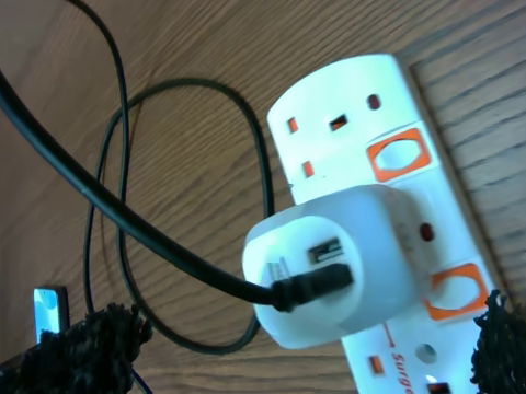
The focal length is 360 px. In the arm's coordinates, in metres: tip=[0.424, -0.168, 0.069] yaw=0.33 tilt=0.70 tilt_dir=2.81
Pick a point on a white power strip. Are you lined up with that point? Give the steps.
White power strip: at (356, 138)
Spot straight below the gripper: (345, 306)
Error right in the image ≈ -0.014 m (measured parallel to the ground, though from here the point appears right of the landing spot)
Error up in the image ≈ 0.058 m
Image right, in the arm's axes = (cos(yaw), sin(yaw)) = (cos(0.33), sin(0.33)) = (0.946, 0.324)
Image up, in the arm's axes = (-sin(yaw), cos(yaw)) = (-0.324, 0.946)
Move = error right × image right + error up × image up = -0.014 × (0.946, 0.324) + 0.058 × (-0.324, 0.946) = (-0.032, 0.050) m
Goal = tip + move = (0.424, -0.168) + (-0.032, 0.050) = (0.392, -0.118) m
Distance to move = √((-0.032)² + 0.050²) = 0.059 m
Lined up (within 0.02 m)? 0.059 ≥ 0.02, so no
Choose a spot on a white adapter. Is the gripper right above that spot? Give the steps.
White adapter: at (347, 229)
Spot straight below the gripper: (345, 306)
Error right in the image ≈ 0.000 m
Error up in the image ≈ 0.024 m
Image right, in the arm's axes = (cos(yaw), sin(yaw)) = (cos(0.33), sin(0.33)) = (0.946, 0.324)
Image up, in the arm's axes = (-sin(yaw), cos(yaw)) = (-0.324, 0.946)
Move = error right × image right + error up × image up = 0.000 × (0.946, 0.324) + 0.024 × (-0.324, 0.946) = (-0.008, 0.023) m
Goal = tip + move = (0.424, -0.168) + (-0.008, 0.023) = (0.416, -0.145) m
Distance to move = √((-0.008)² + 0.023²) = 0.024 m
Lined up (within 0.02 m)? 0.024 ≥ 0.02, so no
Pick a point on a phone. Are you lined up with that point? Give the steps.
Phone: at (49, 296)
Spot straight below the gripper: (345, 306)
Error right in the image ≈ -0.393 m
Error up in the image ≈ -0.083 m (measured parallel to the ground, though from here the point appears above the landing spot)
Image right, in the arm's axes = (cos(yaw), sin(yaw)) = (cos(0.33), sin(0.33)) = (0.946, 0.324)
Image up, in the arm's axes = (-sin(yaw), cos(yaw)) = (-0.324, 0.946)
Move = error right × image right + error up × image up = -0.393 × (0.946, 0.324) + (-0.083) × (-0.324, 0.946) = (-0.345, -0.206) m
Goal = tip + move = (0.424, -0.168) + (-0.345, -0.206) = (0.079, -0.374) m
Distance to move = √((-0.345)² + (-0.206)²) = 0.402 m
Lined up (within 0.02 m)? 0.402 ≥ 0.02, so no
